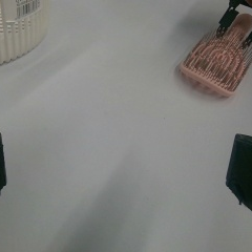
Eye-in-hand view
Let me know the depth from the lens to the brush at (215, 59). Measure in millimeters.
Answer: 311
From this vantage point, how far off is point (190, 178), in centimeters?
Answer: 20.0
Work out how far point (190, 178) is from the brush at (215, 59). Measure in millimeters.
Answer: 182
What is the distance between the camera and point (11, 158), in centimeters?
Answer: 16.3
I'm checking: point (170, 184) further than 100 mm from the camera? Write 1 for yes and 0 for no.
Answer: 1
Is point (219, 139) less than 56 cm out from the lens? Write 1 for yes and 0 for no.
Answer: 1
